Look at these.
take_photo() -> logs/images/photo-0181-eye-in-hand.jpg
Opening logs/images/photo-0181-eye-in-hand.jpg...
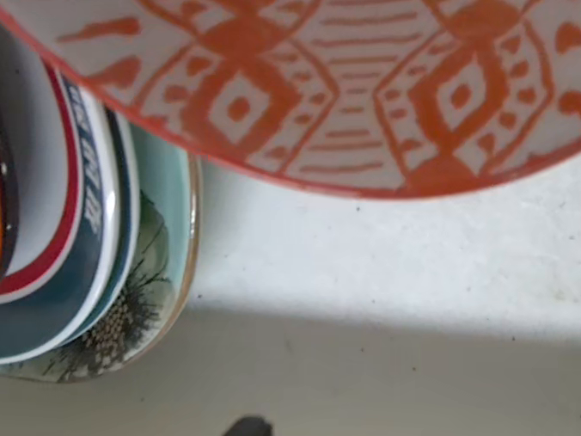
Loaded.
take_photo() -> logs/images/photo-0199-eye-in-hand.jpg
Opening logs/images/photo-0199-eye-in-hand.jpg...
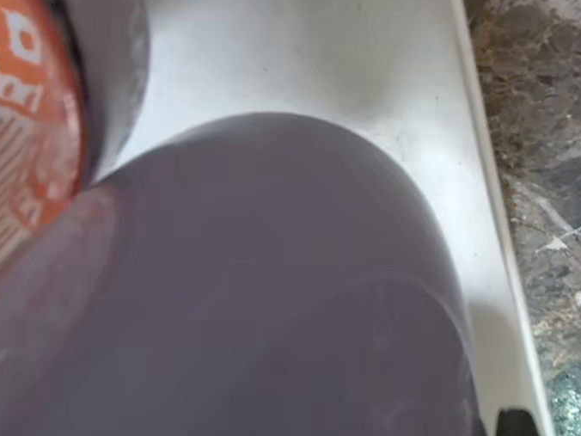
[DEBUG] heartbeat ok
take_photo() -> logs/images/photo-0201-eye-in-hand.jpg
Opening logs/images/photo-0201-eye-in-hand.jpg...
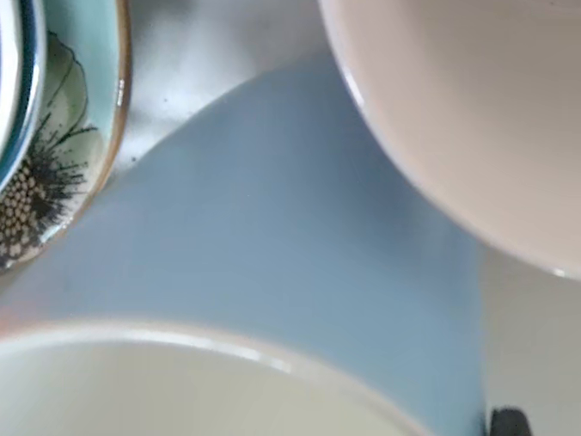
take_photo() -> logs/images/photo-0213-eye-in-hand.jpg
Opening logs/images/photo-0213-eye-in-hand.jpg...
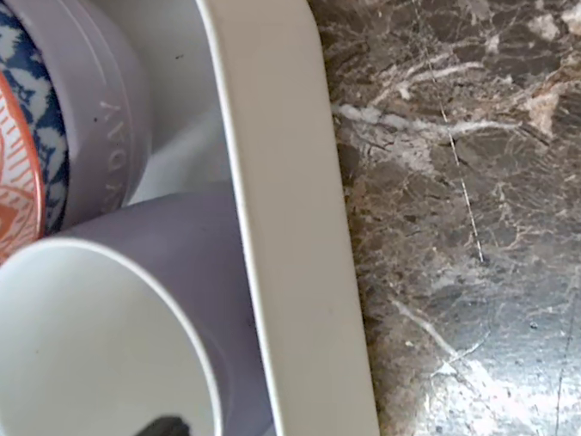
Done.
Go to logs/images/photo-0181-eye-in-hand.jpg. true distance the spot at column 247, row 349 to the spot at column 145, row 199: 8.0 centimetres
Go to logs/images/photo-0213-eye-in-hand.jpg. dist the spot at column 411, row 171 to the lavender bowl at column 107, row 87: 11.2 centimetres
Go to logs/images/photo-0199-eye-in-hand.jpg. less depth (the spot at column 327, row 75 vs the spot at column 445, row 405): the spot at column 445, row 405
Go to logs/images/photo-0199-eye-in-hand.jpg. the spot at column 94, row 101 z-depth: 12.1 centimetres
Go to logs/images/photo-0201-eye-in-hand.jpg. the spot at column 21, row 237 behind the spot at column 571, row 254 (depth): 12.6 centimetres
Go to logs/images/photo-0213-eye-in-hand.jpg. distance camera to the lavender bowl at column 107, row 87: 23.1 centimetres
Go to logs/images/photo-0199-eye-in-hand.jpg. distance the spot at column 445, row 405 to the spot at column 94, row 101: 8.3 centimetres
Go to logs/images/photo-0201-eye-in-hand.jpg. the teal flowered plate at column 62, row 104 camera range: 16.7 centimetres
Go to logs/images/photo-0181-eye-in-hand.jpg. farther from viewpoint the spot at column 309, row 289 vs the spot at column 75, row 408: the spot at column 75, row 408
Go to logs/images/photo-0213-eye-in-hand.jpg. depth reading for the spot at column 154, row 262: 18.3 centimetres
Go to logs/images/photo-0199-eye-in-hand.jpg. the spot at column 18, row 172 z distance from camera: 15.3 centimetres
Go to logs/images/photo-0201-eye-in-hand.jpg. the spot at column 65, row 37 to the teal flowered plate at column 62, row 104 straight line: 1.9 centimetres
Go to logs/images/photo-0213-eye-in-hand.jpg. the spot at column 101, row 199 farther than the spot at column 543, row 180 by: 3.7 centimetres
